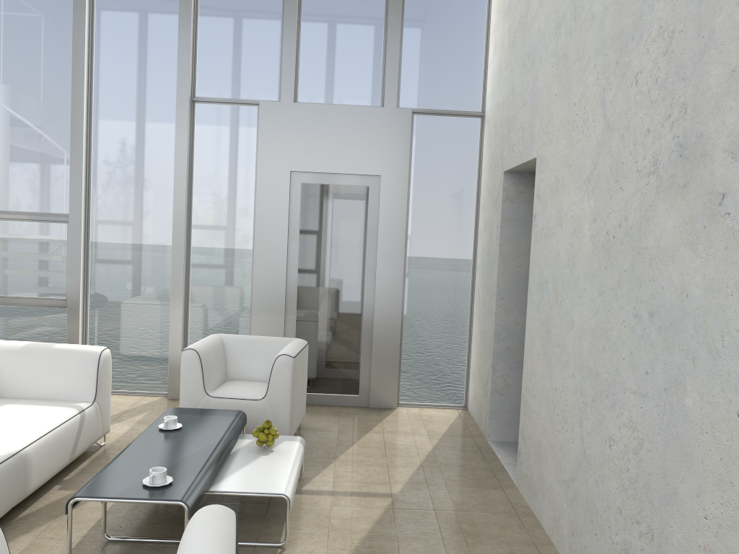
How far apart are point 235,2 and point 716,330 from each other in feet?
16.7

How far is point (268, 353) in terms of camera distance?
5.03 metres

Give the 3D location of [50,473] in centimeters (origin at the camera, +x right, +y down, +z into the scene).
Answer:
(-181, 112, 364)

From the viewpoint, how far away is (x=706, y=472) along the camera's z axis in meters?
1.96

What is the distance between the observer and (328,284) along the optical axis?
19.0ft

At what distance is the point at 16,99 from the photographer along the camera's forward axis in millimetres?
5701

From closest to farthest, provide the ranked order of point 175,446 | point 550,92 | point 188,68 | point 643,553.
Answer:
1. point 643,553
2. point 175,446
3. point 550,92
4. point 188,68

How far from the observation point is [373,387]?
229 inches

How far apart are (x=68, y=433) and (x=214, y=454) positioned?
1128 millimetres

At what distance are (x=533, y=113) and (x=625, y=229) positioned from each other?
1.72 meters

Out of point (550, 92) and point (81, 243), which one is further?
point (81, 243)

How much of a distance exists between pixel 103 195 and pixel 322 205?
1.98 m

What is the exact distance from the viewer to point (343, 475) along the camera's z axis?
13.6 feet

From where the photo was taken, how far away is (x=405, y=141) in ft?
18.6

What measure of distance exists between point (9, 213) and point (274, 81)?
2650 mm

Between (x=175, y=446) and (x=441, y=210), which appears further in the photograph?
(x=441, y=210)

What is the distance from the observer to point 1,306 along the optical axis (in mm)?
5818

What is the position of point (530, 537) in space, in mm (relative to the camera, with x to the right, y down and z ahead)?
(852, 1385, 3397)

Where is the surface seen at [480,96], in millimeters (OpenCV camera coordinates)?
(1008, -1634, 5784)

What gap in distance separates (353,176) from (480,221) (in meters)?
1.20

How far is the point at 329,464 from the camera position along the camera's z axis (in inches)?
171

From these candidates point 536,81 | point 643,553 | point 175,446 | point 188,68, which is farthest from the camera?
point 188,68

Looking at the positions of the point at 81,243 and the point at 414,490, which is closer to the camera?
the point at 414,490
